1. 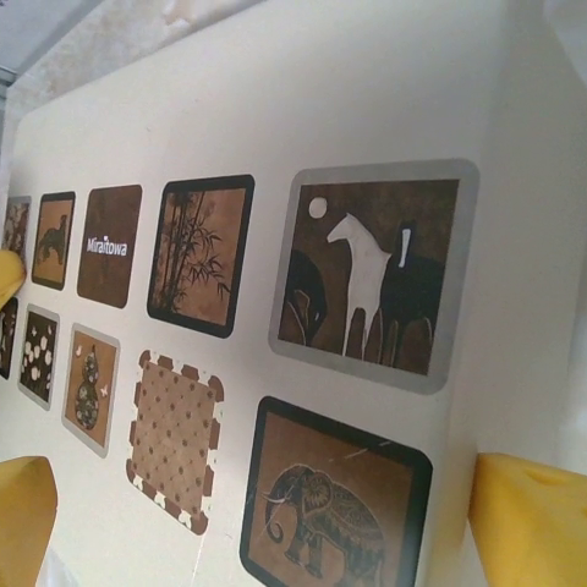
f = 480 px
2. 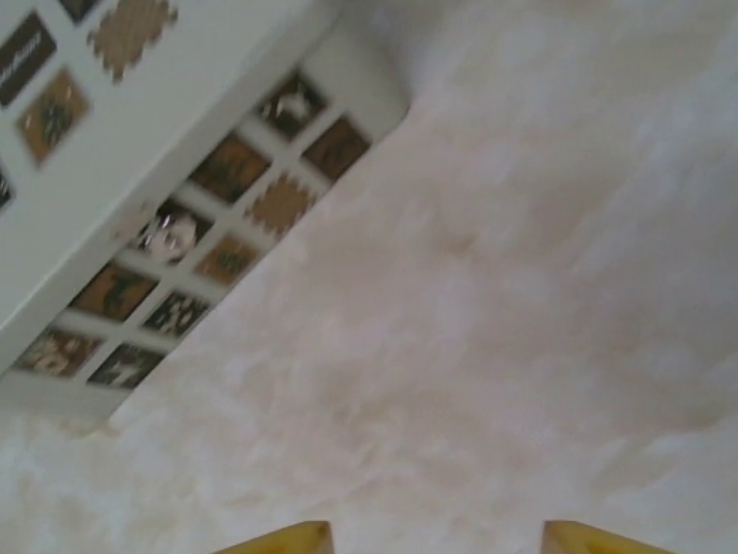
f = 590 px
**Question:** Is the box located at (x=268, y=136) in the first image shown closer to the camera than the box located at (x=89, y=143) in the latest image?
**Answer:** yes

